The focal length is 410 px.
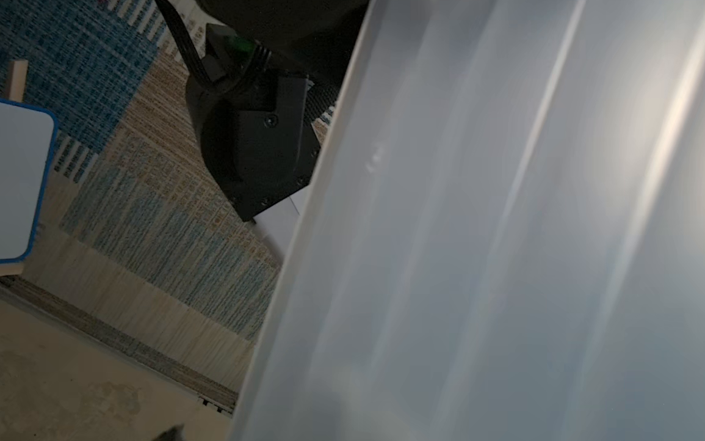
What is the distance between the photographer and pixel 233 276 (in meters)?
0.750

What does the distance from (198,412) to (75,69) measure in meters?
0.542

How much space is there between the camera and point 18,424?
1.831ft

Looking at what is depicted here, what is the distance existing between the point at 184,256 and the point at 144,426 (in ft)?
0.821

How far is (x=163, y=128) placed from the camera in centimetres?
67.2

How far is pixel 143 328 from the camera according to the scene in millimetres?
772

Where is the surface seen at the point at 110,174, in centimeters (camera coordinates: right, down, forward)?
(-37.9, -6.8, 68.9)

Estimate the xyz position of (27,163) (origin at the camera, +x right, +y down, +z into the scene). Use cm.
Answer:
(-44.1, -7.3, 60.6)

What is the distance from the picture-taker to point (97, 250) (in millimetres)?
726

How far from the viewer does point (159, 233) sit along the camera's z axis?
0.721 metres

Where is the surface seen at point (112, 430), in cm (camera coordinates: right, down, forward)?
(-33.9, 28.2, 62.1)

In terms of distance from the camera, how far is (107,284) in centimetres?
74.4

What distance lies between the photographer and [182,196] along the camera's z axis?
0.704 m

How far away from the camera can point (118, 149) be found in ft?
2.227
